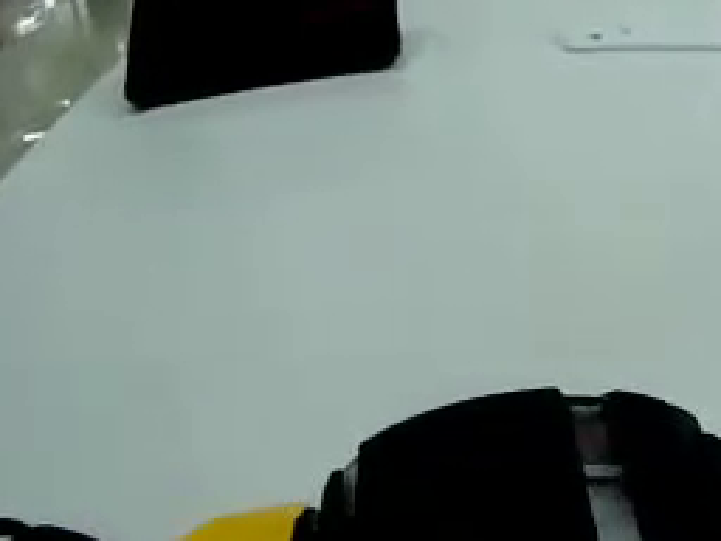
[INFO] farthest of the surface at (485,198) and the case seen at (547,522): the surface at (485,198)
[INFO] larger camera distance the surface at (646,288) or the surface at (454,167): the surface at (454,167)
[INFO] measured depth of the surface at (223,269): 0.275 meters
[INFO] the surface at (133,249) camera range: 0.303 meters
